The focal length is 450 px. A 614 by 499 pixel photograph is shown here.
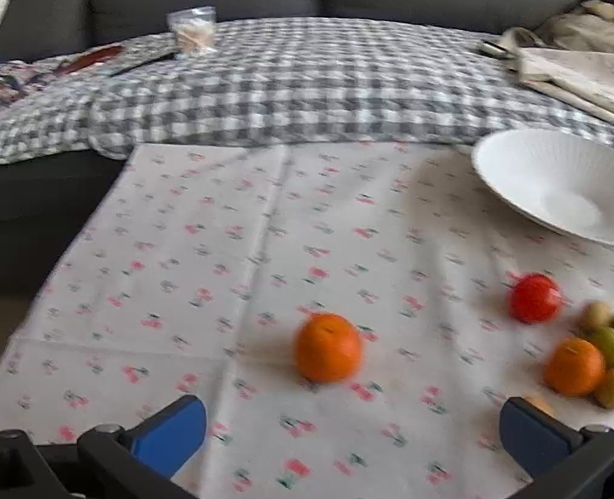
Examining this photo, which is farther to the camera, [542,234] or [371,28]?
[371,28]

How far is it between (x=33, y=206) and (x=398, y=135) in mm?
520

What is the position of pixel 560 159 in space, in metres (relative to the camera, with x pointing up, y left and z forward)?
(0.107, -0.277, 0.439)

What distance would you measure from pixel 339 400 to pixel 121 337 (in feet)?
0.549

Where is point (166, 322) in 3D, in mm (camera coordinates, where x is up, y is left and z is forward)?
(-52, 104, 319)

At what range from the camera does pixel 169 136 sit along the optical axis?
0.529 m

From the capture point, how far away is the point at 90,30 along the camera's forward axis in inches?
38.40

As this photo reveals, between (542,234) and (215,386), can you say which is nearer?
(215,386)

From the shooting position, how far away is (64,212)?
58.5 centimetres

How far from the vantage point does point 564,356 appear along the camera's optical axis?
9.52 inches

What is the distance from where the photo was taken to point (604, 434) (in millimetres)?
76

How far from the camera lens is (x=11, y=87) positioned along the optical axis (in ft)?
2.401

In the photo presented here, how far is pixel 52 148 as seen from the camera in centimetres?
55.2

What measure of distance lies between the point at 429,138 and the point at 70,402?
444mm

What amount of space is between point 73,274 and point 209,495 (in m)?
0.246

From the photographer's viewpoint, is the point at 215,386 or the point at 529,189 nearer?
the point at 215,386

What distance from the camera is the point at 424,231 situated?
381 millimetres

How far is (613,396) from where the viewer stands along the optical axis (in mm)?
222

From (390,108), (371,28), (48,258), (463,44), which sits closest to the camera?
(390,108)

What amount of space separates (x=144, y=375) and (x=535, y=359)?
0.868 ft

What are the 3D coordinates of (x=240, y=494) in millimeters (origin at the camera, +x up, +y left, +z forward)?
(-131, 39, 217)

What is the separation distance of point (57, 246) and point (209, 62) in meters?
0.357

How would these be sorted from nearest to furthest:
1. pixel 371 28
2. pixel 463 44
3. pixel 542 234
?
pixel 542 234 < pixel 463 44 < pixel 371 28
